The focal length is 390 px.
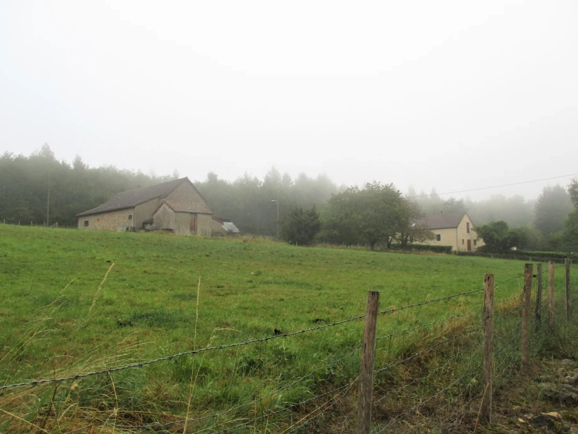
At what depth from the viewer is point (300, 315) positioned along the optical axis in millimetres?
8394

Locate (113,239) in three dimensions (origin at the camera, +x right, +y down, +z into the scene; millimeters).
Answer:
(-9627, 1218, 21060)

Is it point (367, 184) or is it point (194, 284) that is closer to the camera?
point (194, 284)

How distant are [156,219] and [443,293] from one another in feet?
101

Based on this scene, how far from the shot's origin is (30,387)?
110 inches

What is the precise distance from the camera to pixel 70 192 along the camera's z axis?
60.0m

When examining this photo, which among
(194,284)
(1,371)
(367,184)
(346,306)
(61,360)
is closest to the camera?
(1,371)

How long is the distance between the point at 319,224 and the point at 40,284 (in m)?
38.9

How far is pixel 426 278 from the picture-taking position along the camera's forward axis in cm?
1752

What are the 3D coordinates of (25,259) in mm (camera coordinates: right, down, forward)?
(-9022, 1439, 13036)

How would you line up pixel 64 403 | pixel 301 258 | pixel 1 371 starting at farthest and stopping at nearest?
pixel 301 258
pixel 1 371
pixel 64 403

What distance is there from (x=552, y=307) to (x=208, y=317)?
6.02m

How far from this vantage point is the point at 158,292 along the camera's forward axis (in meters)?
10.1

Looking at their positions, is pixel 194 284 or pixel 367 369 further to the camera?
pixel 194 284

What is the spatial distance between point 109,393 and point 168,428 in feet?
1.98

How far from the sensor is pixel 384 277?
17.2 meters

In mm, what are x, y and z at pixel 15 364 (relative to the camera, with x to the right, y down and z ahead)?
(-2798, 1508, 3892)

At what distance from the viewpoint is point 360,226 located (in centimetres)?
4658

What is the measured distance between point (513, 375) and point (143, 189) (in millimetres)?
44042

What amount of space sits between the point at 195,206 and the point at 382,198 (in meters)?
21.9

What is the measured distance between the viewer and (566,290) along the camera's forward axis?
7.69 metres

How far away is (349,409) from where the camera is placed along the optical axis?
3.99m

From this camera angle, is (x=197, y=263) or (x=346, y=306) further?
(x=197, y=263)
